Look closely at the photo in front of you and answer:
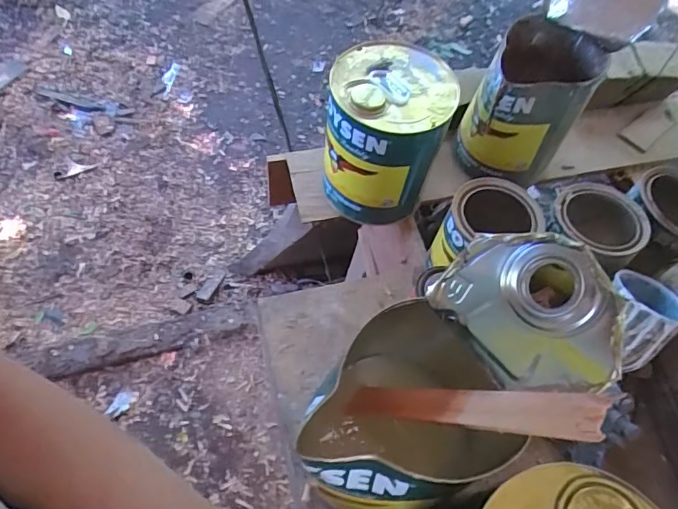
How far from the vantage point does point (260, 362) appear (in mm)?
1343

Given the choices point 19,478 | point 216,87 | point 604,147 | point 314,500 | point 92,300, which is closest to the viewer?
point 19,478

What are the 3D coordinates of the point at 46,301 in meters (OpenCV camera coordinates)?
(-0.840, 0.134, 1.447)

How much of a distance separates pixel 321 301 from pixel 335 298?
0.019 meters

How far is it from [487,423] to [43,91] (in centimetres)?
185.3

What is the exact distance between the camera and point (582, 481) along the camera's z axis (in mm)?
363

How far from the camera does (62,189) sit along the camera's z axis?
5.244ft

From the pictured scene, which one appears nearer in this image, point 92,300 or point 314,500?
point 314,500

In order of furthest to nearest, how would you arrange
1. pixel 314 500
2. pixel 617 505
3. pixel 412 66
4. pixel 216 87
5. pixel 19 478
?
pixel 216 87 > pixel 412 66 > pixel 314 500 > pixel 617 505 > pixel 19 478

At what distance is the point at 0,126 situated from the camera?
5.229 ft

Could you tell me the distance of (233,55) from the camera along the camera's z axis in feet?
6.347

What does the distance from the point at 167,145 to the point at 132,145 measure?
11.2 cm

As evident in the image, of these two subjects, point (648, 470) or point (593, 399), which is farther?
point (648, 470)

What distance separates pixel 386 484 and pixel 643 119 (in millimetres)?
832

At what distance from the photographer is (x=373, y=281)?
656mm

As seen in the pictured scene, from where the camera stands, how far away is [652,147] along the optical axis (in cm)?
86.6

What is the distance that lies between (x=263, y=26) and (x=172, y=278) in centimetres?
108.1

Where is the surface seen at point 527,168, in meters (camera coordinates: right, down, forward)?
(0.288, -0.131, 0.773)

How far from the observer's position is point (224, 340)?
1345mm

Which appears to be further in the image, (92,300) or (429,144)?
(92,300)

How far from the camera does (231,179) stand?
172.4 cm

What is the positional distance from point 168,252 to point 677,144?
4.337 feet

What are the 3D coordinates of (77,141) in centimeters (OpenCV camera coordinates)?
(-85.6, -37.0, 164.7)
